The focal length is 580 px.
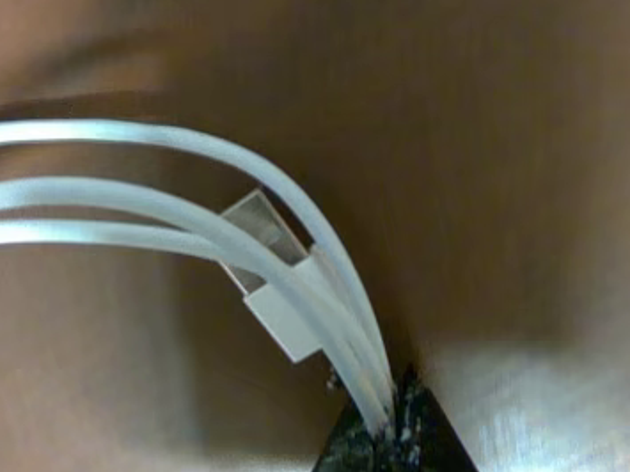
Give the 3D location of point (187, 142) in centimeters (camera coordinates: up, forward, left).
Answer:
(1.4, 9.1, 1.9)

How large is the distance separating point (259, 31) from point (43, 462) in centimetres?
8.3

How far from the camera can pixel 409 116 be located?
0.087 m

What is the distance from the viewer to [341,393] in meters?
0.096

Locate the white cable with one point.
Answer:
[78,197]

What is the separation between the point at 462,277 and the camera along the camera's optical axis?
9.0 centimetres

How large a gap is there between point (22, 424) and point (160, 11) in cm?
7.4

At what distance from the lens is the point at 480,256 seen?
89 millimetres

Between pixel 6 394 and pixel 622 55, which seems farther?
pixel 6 394

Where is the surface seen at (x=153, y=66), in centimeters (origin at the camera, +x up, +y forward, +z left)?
(2.6, 9.0, 2.4)

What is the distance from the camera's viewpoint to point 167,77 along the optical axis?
0.090 m

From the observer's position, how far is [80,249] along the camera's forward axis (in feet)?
0.319

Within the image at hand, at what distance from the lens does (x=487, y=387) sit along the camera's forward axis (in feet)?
0.305

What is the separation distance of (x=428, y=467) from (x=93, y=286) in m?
0.061

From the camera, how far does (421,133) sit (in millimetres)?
87
